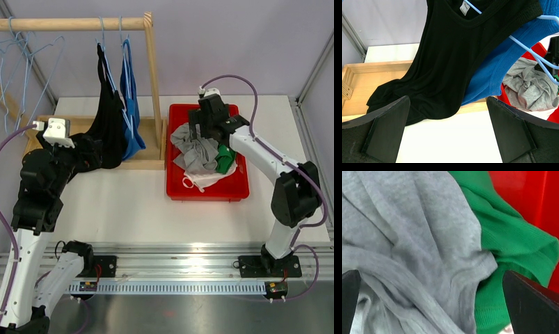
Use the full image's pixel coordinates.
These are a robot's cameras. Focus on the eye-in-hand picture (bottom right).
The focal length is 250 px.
Operator: Sideways move to line up with the grey garment located at <399, 228>, please.
A) 2.2 cm to the right
B) 2.2 cm to the left
Robot: B) 2.2 cm to the left
Operator: What's the z-distance of the grey garment located at <399, 228> from the camera?
A) 8.6 cm
B) 17.6 cm
Robot: B) 17.6 cm
